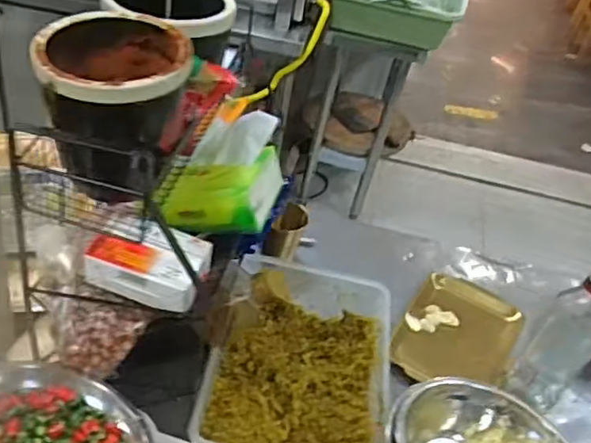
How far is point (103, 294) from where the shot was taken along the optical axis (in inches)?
22.86

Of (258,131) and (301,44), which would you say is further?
(301,44)

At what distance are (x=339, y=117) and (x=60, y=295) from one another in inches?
64.98

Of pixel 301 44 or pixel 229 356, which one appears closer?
pixel 229 356

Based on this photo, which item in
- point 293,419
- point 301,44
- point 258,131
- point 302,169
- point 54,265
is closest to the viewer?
point 54,265

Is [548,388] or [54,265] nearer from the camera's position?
[54,265]

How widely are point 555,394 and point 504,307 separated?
15.2cm

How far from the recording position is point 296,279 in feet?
2.798

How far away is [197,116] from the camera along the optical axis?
1.878 feet

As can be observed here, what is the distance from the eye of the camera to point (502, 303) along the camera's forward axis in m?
0.945

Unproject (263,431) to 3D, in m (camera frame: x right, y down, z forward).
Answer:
(-0.038, 0.237, 0.709)

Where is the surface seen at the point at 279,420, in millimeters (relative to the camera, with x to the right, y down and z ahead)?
(-20, 229, 727)

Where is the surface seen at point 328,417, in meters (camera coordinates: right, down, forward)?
(0.035, 0.223, 0.728)

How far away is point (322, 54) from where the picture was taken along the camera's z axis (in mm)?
2122

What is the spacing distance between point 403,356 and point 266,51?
1059mm

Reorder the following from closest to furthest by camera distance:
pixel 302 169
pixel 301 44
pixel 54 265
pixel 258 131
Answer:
pixel 54 265
pixel 258 131
pixel 301 44
pixel 302 169

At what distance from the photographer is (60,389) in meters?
0.555

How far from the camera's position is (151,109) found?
1.673 feet

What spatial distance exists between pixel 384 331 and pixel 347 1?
3.884 ft

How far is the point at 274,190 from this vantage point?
0.657 metres

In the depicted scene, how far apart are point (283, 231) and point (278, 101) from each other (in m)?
0.869

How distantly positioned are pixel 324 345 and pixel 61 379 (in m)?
0.358

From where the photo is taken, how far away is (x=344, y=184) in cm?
219.2
